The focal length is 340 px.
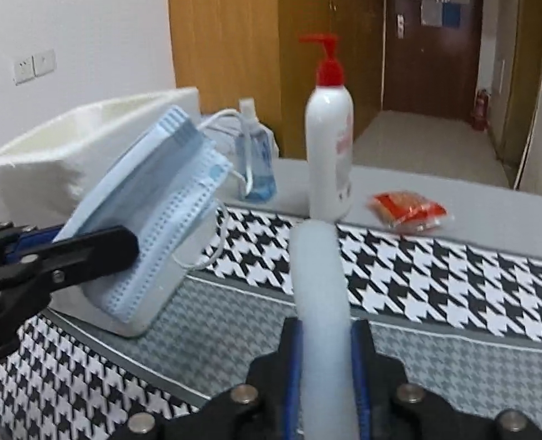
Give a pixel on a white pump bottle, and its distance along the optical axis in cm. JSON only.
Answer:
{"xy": [327, 151], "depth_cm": 32.6}

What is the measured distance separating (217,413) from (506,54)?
323.1cm

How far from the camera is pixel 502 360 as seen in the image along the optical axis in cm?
19.3

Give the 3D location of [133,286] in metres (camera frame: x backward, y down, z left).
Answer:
(-0.140, 0.028, 0.061)

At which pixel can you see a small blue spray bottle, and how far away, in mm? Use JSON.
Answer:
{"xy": [258, 163], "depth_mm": 414}

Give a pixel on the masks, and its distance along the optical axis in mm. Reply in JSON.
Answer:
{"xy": [158, 213], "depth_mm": 145}

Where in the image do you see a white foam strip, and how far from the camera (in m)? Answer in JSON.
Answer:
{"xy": [322, 335], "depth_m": 0.114}

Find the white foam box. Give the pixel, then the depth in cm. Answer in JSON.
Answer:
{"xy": [64, 151], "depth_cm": 18.1}

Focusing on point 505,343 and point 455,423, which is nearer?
point 455,423

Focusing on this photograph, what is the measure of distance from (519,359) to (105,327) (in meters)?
0.341

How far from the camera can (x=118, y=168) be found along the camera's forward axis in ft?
0.424

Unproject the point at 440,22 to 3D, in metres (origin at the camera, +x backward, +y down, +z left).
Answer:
(-2.799, -2.118, -1.661)

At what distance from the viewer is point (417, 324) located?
0.240 m

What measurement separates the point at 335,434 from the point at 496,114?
3.334 meters

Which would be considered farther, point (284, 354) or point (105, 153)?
point (105, 153)

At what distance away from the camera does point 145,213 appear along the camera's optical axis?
0.467 feet

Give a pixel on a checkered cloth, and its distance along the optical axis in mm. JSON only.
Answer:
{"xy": [465, 285], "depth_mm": 265}

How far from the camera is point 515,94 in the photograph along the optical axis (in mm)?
1974

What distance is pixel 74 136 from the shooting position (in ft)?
1.120

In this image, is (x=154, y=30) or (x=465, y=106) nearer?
(x=154, y=30)

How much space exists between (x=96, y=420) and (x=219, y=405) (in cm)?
19.6

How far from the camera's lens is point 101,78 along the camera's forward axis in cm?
120.0

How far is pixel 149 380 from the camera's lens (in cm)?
22.4
